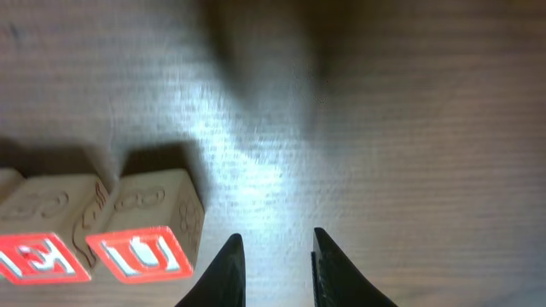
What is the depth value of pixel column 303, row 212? Its depth is about 13.3 centimeters.
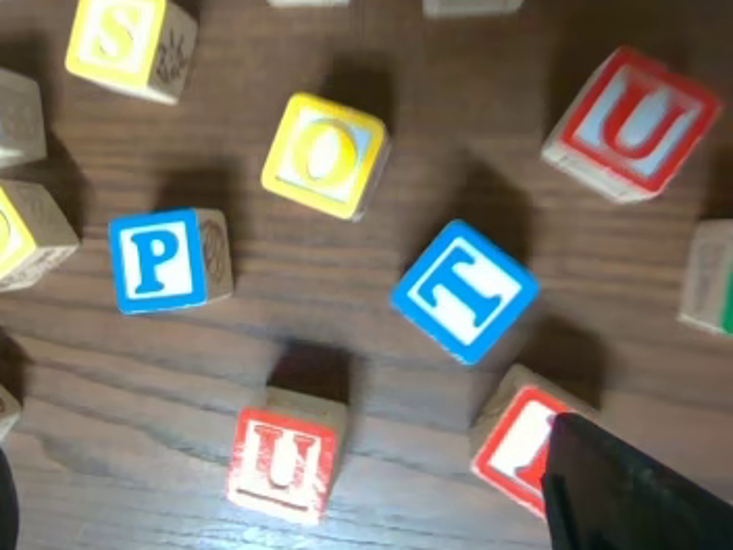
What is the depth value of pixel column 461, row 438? Its depth is about 22.9 centimeters.
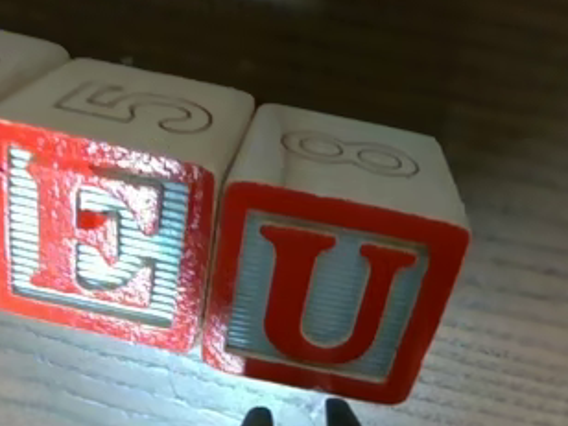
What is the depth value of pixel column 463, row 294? Its depth is about 10.9 centimeters.
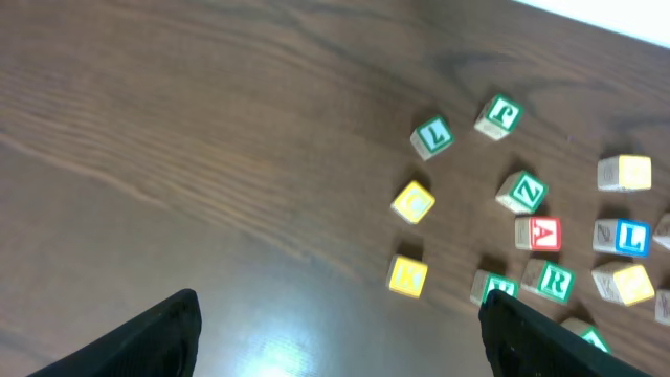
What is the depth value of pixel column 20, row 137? Its depth is about 37.7 centimeters.
